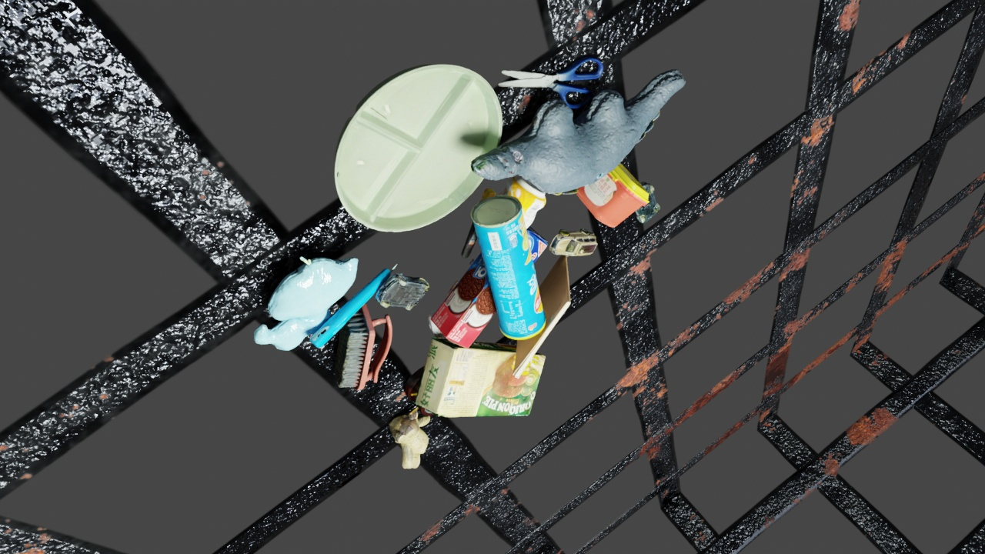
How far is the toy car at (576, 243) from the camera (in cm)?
117.8
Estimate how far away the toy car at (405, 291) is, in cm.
100.3
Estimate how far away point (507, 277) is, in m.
0.958
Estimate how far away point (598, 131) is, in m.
0.919
